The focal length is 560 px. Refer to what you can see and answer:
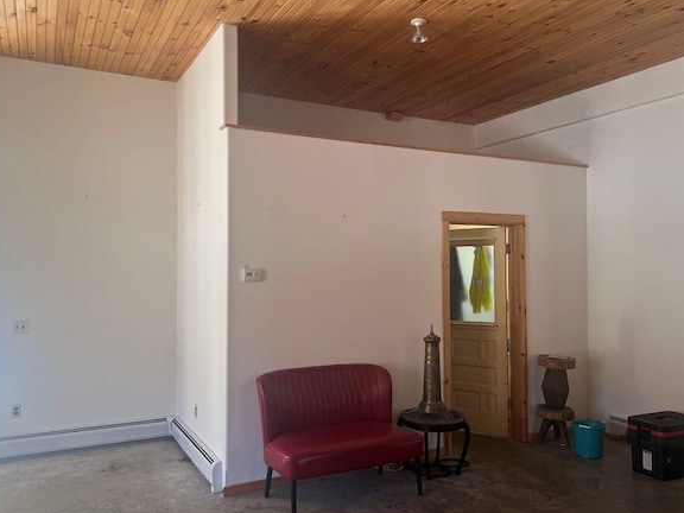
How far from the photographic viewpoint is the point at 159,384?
5.04 metres

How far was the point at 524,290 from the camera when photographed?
500 centimetres

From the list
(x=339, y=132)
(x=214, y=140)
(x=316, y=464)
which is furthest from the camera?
(x=339, y=132)

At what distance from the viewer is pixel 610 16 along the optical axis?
154 inches

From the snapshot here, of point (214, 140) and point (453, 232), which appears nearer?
point (214, 140)

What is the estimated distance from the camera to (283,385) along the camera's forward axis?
379 centimetres

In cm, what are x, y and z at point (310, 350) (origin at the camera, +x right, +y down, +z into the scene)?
(-23, 69, 404)

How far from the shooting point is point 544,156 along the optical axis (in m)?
5.89

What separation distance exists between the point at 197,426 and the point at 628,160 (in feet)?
14.5

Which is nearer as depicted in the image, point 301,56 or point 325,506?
point 325,506

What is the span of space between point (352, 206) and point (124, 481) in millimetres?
2592

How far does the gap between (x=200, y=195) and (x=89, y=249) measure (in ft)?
3.95

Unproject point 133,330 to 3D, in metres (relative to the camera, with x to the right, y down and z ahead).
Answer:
(-1.87, 0.67, 4.95)

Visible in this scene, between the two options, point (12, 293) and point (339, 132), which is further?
point (339, 132)

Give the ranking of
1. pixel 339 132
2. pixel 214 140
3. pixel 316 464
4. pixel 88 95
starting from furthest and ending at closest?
1. pixel 339 132
2. pixel 88 95
3. pixel 214 140
4. pixel 316 464

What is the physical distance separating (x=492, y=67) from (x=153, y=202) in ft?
10.7

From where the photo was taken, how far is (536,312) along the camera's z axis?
507cm

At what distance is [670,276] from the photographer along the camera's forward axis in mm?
4763

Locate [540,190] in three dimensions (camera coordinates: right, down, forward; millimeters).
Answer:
(1822, -604, 5152)

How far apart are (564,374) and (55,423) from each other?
436 cm

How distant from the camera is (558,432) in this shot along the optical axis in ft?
16.3

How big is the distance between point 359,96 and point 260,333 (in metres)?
2.97

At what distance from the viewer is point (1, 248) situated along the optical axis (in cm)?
448
